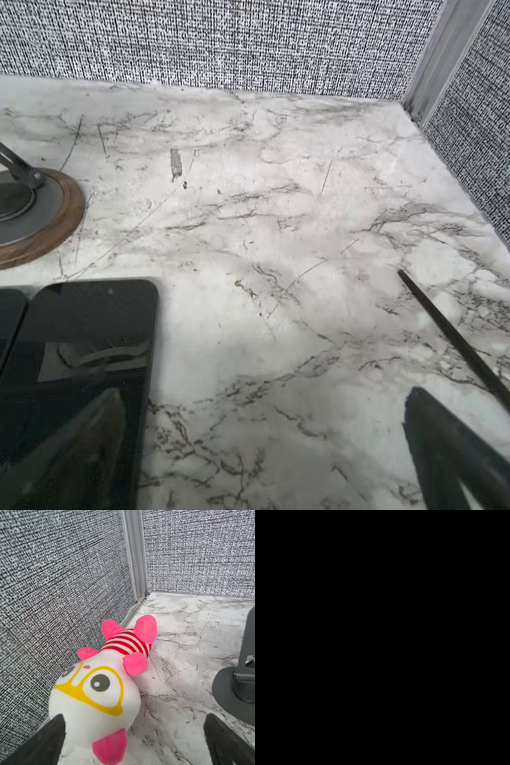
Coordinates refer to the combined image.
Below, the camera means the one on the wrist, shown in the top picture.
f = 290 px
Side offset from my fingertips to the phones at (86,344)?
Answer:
Approximately 9.3 cm to the left.
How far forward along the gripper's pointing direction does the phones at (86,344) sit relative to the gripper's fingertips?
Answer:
It's 5.4 cm.
